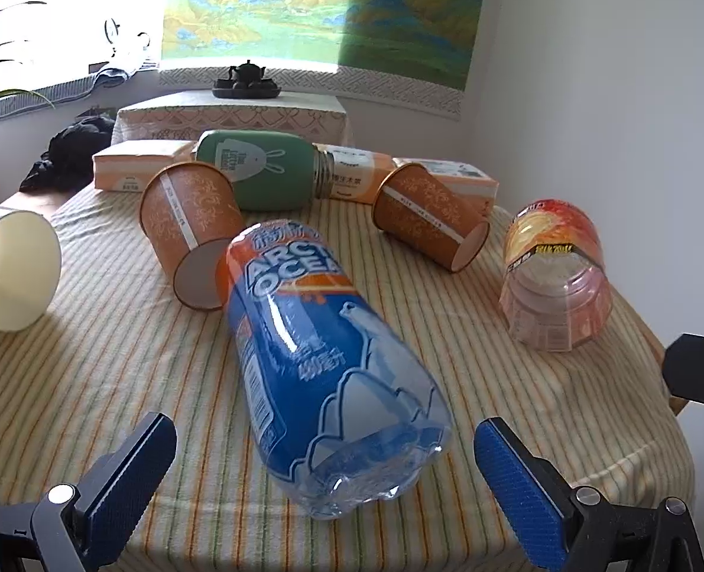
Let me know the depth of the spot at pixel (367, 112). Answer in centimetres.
158.7
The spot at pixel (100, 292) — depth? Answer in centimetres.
20.2
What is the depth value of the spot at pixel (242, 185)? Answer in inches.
11.6
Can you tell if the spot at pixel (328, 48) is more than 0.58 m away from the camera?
Yes.
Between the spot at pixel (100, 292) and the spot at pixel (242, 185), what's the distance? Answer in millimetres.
148
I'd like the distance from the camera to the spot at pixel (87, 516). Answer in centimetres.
4.9
